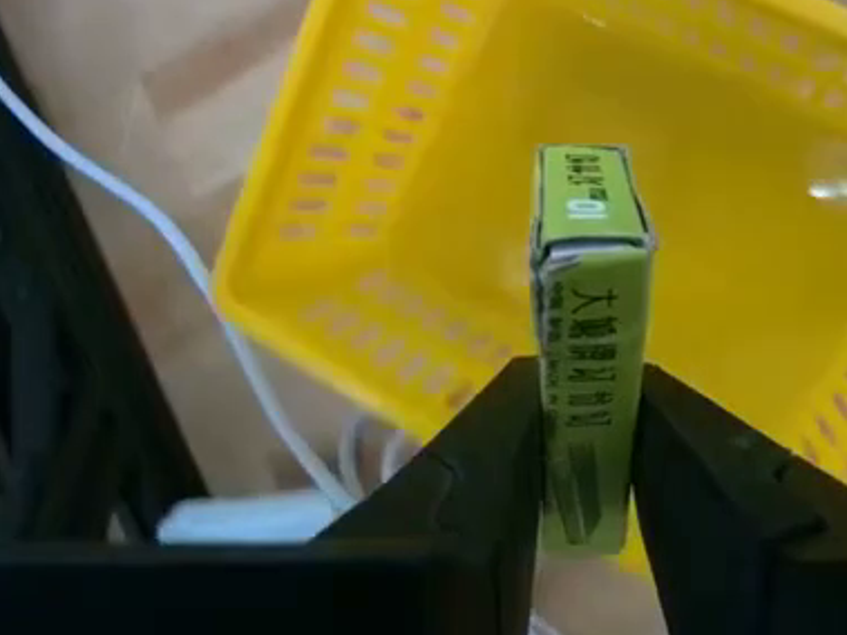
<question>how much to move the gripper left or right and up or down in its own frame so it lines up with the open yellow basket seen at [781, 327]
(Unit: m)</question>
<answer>Right 0.057 m, then down 0.023 m</answer>
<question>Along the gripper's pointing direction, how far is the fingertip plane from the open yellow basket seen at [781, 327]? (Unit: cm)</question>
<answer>7.2 cm</answer>
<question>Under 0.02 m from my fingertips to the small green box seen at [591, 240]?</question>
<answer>Nope</answer>
